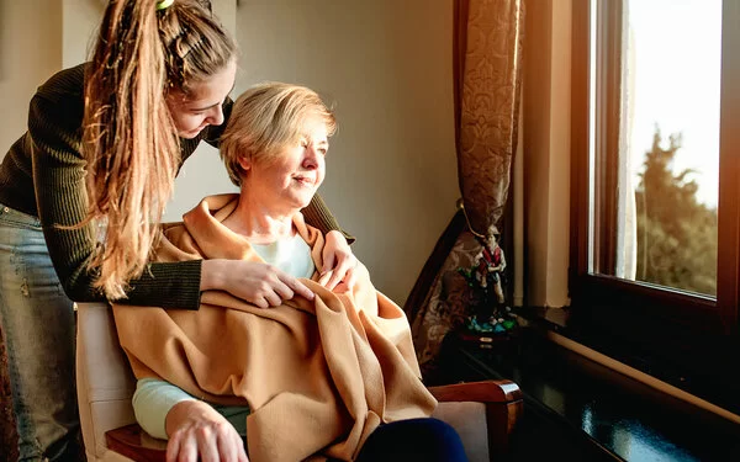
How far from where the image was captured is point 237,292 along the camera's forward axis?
122cm

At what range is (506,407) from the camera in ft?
4.16

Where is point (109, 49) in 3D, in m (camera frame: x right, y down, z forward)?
(-0.38, -0.27, 0.92)

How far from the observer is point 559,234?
223 cm

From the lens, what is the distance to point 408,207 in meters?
2.97

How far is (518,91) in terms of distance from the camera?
85.0 inches

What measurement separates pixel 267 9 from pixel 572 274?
186cm

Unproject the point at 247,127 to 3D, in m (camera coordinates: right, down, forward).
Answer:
(-0.27, -0.23, 1.38)

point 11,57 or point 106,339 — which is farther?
point 11,57

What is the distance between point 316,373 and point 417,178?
187 cm

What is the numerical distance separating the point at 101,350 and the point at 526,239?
1642mm

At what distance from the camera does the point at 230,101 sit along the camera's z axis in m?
1.48

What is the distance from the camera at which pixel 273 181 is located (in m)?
1.38

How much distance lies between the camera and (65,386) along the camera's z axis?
58.1 inches

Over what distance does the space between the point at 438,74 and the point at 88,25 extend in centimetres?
155

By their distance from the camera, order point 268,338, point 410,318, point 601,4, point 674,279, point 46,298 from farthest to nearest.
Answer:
point 410,318
point 601,4
point 674,279
point 46,298
point 268,338

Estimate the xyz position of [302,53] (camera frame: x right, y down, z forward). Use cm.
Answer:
(-32, -84, 296)

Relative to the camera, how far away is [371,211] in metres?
2.98

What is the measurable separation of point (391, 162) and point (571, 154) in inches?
39.4

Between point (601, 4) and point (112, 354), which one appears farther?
point (601, 4)

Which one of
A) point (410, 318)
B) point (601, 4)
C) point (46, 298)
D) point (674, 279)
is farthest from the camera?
point (410, 318)

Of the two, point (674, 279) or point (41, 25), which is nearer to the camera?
point (674, 279)

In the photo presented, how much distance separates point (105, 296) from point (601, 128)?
1.62 metres
